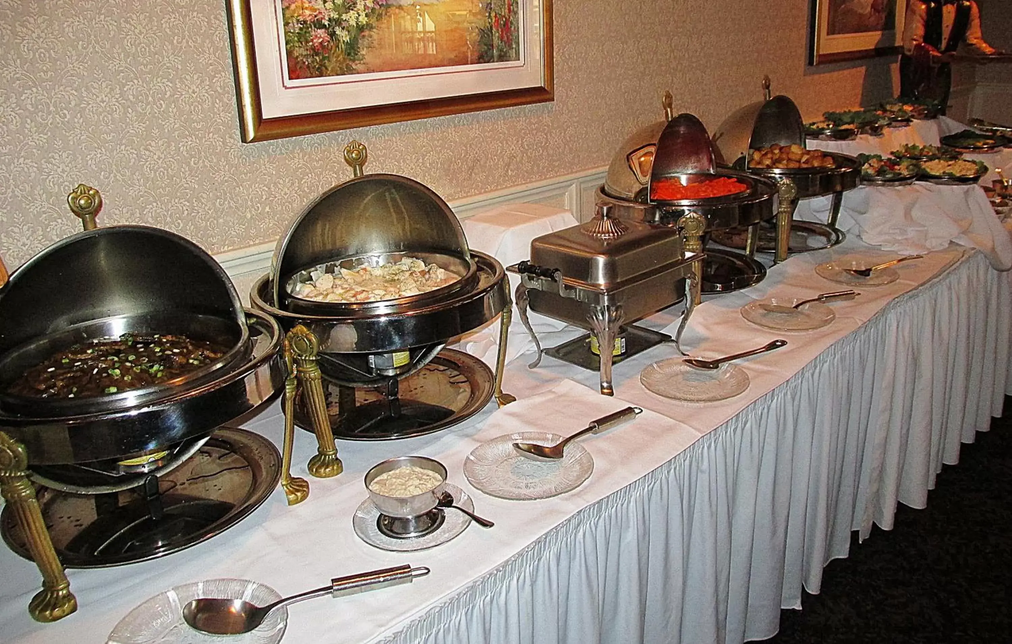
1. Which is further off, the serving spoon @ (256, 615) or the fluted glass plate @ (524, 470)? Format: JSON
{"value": "fluted glass plate"}
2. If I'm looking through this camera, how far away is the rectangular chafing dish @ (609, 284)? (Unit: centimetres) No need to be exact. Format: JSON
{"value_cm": 190}
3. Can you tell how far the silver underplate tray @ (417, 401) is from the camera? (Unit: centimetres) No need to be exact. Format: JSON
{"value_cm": 191}
